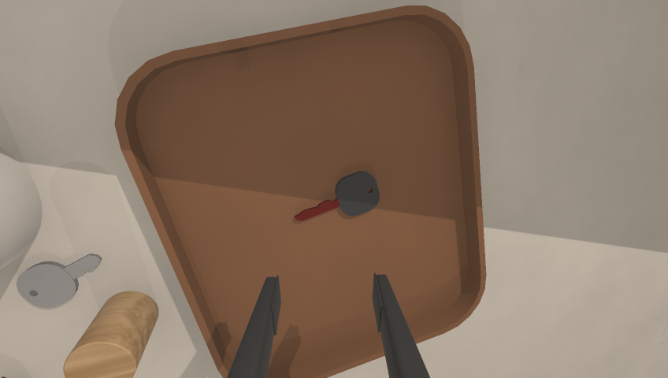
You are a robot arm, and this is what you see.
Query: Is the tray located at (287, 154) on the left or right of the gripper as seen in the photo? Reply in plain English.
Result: Left, no doubt.
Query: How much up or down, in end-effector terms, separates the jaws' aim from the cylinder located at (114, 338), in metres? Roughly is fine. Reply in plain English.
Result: 0.03 m down in the wrist view.
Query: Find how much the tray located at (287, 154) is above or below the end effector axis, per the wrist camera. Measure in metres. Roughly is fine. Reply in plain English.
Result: Estimate: 0.04 m up.
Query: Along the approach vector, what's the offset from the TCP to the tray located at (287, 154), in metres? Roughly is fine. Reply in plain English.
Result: Roughly 0.07 m ahead of the tips.
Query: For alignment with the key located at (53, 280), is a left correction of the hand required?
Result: yes
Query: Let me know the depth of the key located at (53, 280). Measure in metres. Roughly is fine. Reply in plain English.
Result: That's 0.18 m.
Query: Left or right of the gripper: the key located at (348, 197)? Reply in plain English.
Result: That's right.
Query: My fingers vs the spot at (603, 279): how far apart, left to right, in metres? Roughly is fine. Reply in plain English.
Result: Probably 0.26 m to the right.
